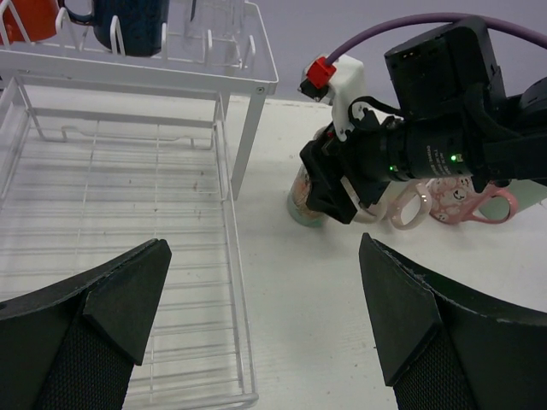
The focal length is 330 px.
If this photo were printed as a transparency, would the dish rack at pixel x=114, y=155 appear on the right or left when viewed face-up?

left

If a bug swapped left and right in a detector, which object would it wrongly call the left one, the dark blue mug at pixel x=141, y=17 or the orange mug at pixel x=37, y=13?

the dark blue mug

Should a rope on the dish rack at pixel x=114, y=155 be pulled leftwards to centre it in the frame?

no

If the camera image is displayed rotated a half-turn, which side, right or left, would the orange mug at pixel x=37, y=13 be on relative to the dark blue mug at pixel x=141, y=17?

right

